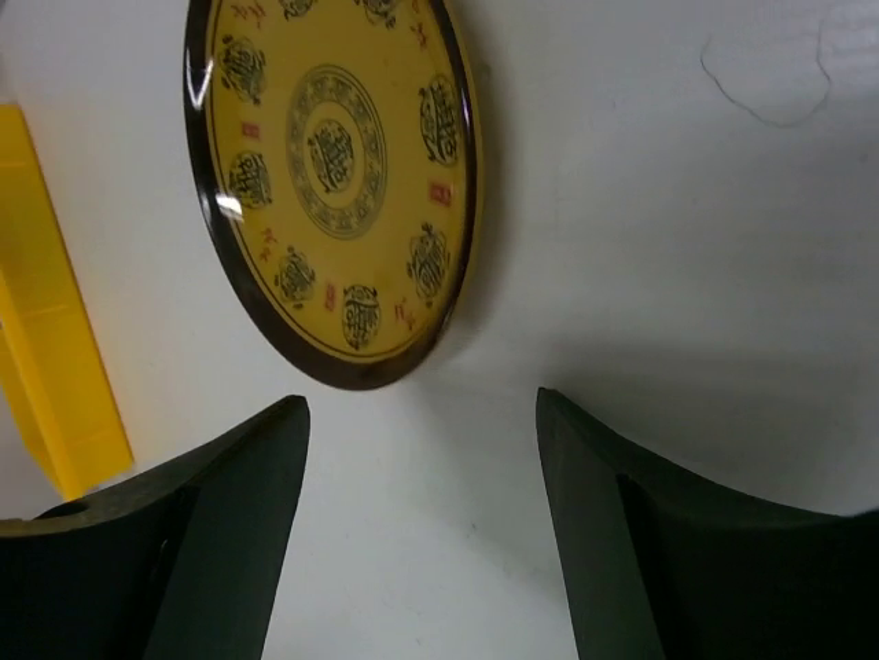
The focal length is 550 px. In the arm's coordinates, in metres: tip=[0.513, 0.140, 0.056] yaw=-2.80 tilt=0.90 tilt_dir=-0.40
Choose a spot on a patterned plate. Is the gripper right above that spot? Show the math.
Patterned plate: at (334, 124)
Where the gripper would land: (479, 378)
Gap right in the picture ≈ -0.053 m
Gap up in the picture ≈ 0.075 m
Picture right, in the arm's axes = (cos(yaw), sin(yaw)) = (cos(-2.80), sin(-2.80)) = (-0.942, -0.335)
Picture up, in the arm's axes = (-sin(yaw), cos(yaw)) = (0.335, -0.942)
Move = gap right × picture right + gap up × picture up = -0.053 × (-0.942, -0.335) + 0.075 × (0.335, -0.942) = (0.075, -0.053) m
Goal = tip + move = (0.513, 0.140) + (0.075, -0.053) = (0.588, 0.087) m
Length of the move = √(0.075² + (-0.053)²) = 0.092 m
Lined up (within 0.02 m)? 0.092 ≥ 0.02, so no
